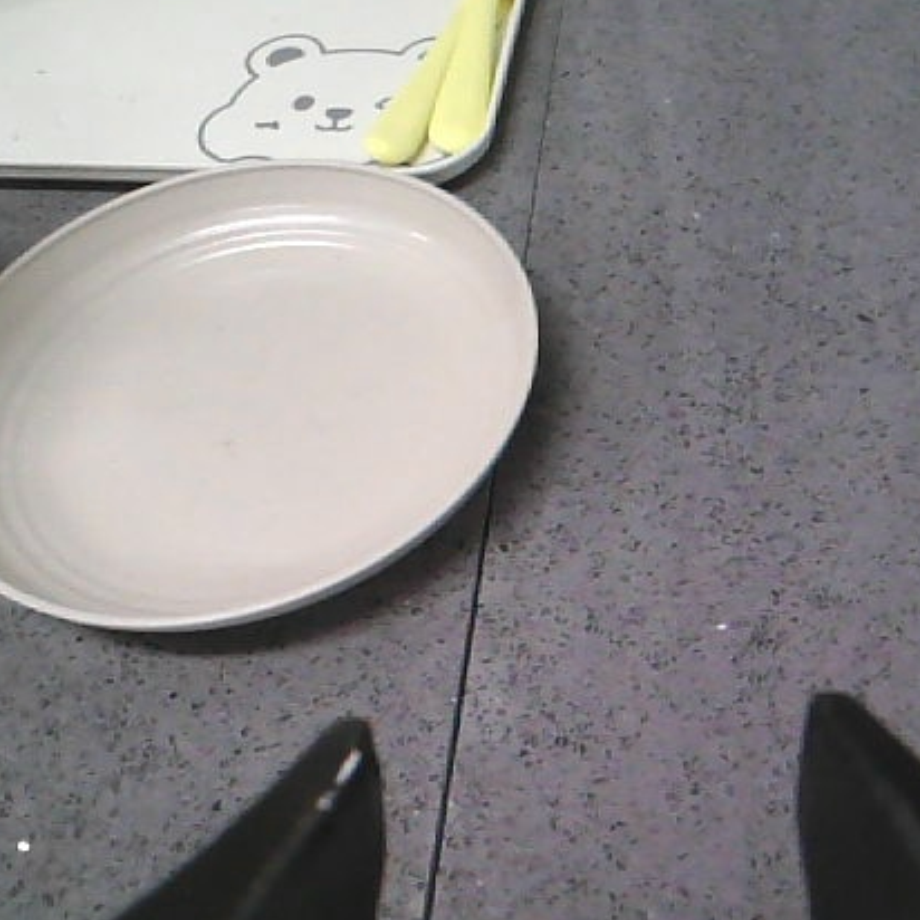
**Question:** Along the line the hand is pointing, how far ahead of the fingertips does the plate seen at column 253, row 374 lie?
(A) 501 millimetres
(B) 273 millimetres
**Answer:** B

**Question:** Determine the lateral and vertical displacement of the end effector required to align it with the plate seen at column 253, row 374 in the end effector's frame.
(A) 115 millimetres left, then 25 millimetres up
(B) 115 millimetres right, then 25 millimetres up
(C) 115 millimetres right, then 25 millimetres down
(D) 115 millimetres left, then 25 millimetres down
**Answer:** D

